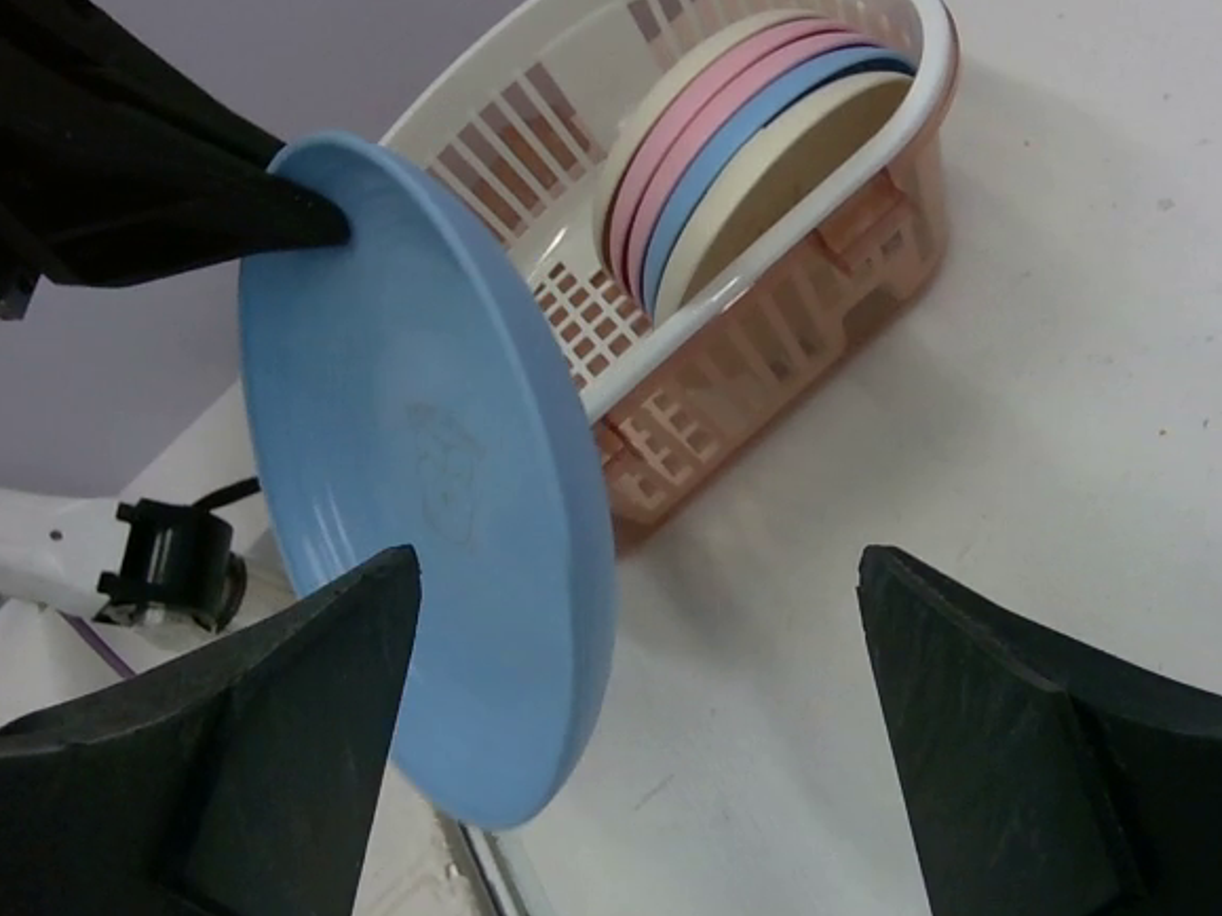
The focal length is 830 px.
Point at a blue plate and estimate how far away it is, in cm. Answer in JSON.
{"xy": [412, 399], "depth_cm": 26.2}
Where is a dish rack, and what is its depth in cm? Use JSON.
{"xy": [516, 125], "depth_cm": 61.8}
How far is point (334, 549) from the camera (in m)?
0.302
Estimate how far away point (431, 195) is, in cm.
18.8
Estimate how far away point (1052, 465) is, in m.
0.444
